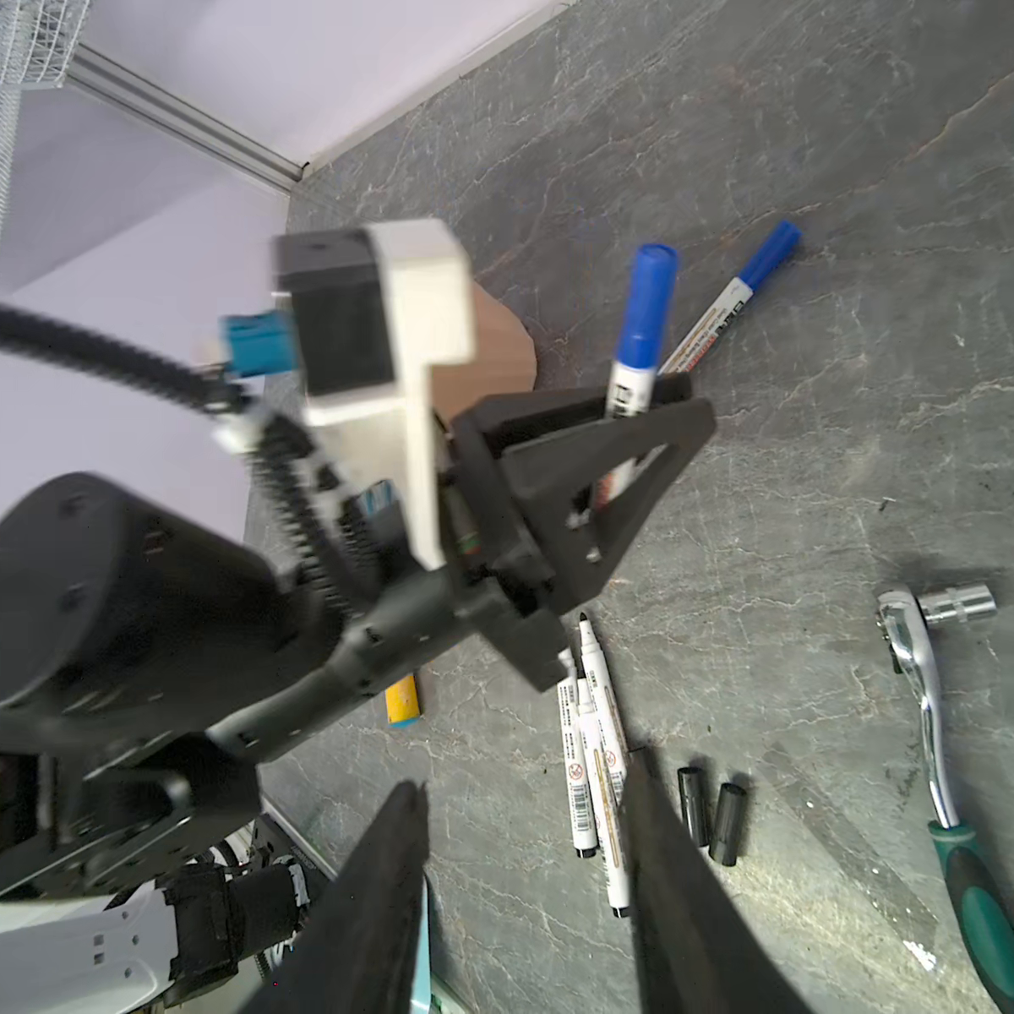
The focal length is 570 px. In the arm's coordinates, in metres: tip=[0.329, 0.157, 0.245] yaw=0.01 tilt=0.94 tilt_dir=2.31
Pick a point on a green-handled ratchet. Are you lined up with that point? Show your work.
Green-handled ratchet: pixel (990, 938)
Spot straight below the gripper: (856, 673)
Error right in the image ≈ 0.040 m
Error up in the image ≈ -0.083 m
Image right, in the arm's axes = (cos(yaw), sin(yaw)) = (cos(0.01), sin(0.01)) = (1.000, 0.010)
Image up, in the arm's axes = (-sin(yaw), cos(yaw)) = (-0.010, 1.000)
Move = error right × image right + error up × image up = 0.040 × (1.000, 0.010) + (-0.083) × (-0.010, 1.000) = (0.041, -0.083) m
New position = tip + move = (0.329, 0.157) + (0.041, -0.083) = (0.370, 0.074) m
Length of the move = √(0.041² + (-0.083)²) = 0.093 m
Lined up (within 0.02 m)? 0.093 ≥ 0.02, so no
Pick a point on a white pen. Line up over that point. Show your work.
White pen: pixel (602, 804)
Spot straight below the gripper: (856, 673)
Error right in the image ≈ -0.138 m
Error up in the image ≈ -0.079 m
Image right, in the arm's axes = (cos(yaw), sin(yaw)) = (cos(0.01), sin(0.01)) = (1.000, 0.010)
Image up, in the arm's axes = (-sin(yaw), cos(yaw)) = (-0.010, 1.000)
Move = error right × image right + error up × image up = -0.138 × (1.000, 0.010) + (-0.079) × (-0.010, 1.000) = (-0.137, -0.080) m
New position = tip + move = (0.329, 0.157) + (-0.137, -0.080) = (0.192, 0.077) m
Length of the move = √((-0.137)² + (-0.080)²) = 0.159 m
Already lined up (within 0.02 m)? 0.159 ≥ 0.02, so no
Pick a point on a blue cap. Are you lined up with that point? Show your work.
Blue cap: pixel (782, 241)
Spot straight below the gripper: (856, 673)
Error right in the image ≈ -0.010 m
Error up in the image ≈ 0.205 m
Image right, in the arm's axes = (cos(yaw), sin(yaw)) = (cos(0.01), sin(0.01)) = (1.000, 0.010)
Image up, in the arm's axes = (-sin(yaw), cos(yaw)) = (-0.010, 1.000)
Move = error right × image right + error up × image up = -0.010 × (1.000, 0.010) + 0.205 × (-0.010, 1.000) = (-0.012, 0.205) m
New position = tip + move = (0.329, 0.157) + (-0.012, 0.205) = (0.317, 0.362) m
Length of the move = √((-0.012)² + 0.205²) = 0.205 m
Lined up (within 0.02 m)? 0.205 ≥ 0.02, so no
